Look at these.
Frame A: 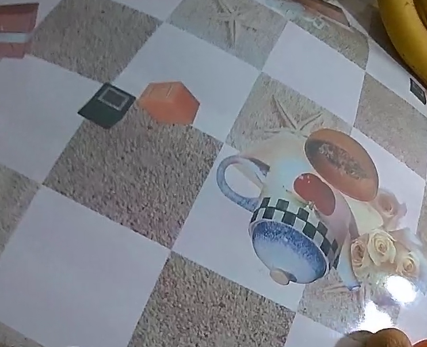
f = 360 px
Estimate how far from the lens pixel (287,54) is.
22.2 cm.
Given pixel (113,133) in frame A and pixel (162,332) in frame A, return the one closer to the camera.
Pixel (162,332) in frame A.
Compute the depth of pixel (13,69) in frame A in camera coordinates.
16.6 cm.
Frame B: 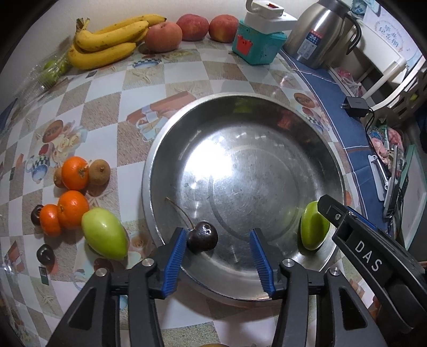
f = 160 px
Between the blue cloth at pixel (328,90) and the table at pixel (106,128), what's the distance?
48.2 cm.
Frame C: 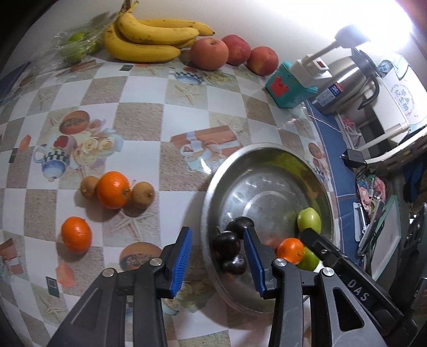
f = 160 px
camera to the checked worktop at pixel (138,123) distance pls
18.1 cm.
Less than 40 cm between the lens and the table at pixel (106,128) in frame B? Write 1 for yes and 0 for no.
1
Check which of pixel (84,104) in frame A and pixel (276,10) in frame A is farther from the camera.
Pixel (276,10) in frame A.
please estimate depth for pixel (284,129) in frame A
19.6 cm.
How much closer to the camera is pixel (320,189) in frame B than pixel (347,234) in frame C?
10.8 cm.
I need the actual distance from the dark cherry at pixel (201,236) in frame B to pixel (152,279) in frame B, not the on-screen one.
7.3 cm.
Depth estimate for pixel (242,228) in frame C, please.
17.7 cm.
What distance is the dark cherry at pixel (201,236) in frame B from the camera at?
13.8 cm.
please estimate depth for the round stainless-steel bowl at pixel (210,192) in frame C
16.1 cm.
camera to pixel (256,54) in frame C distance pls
27.1 cm.
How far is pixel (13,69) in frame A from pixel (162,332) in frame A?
15.6 cm.
